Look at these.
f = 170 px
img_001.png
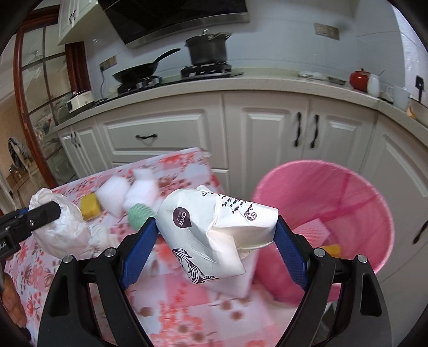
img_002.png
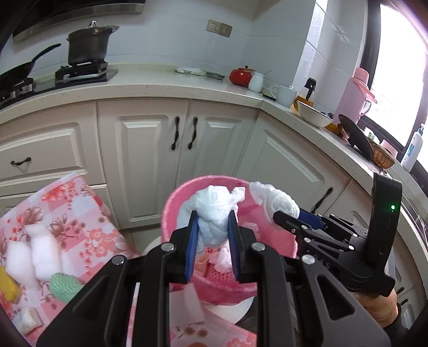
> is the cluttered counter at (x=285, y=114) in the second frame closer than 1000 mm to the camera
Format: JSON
{"answer": true}
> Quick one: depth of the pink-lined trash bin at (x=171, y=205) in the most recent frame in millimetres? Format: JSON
{"answer_mm": 264}
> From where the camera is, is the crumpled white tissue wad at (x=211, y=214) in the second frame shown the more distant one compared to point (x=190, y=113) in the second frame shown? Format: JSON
{"answer": false}
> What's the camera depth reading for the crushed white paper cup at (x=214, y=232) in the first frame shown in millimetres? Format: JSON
{"answer_mm": 90}
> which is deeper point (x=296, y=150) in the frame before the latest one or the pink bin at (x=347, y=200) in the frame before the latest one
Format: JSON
{"answer": "point (x=296, y=150) in the frame before the latest one"}
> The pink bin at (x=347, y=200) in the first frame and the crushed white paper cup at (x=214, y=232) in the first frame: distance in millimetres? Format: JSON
{"answer_mm": 309}
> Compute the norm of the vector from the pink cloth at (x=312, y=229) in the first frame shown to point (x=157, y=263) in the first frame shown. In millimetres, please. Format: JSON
{"answer_mm": 310}
